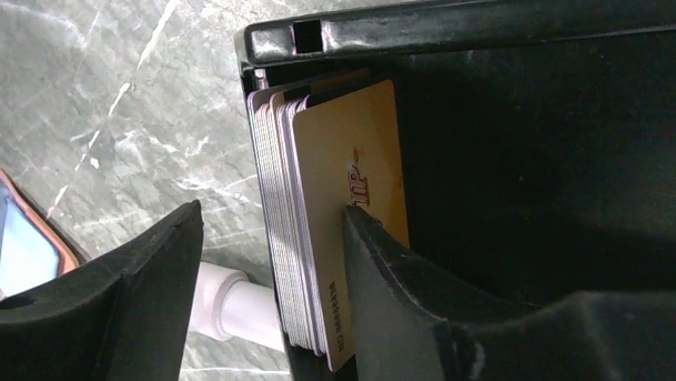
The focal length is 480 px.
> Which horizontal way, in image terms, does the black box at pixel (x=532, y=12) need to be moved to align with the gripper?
left
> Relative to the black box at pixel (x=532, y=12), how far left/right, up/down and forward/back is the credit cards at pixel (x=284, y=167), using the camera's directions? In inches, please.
1.9 inches to the left; 1.2 inches down; 1.6 inches forward
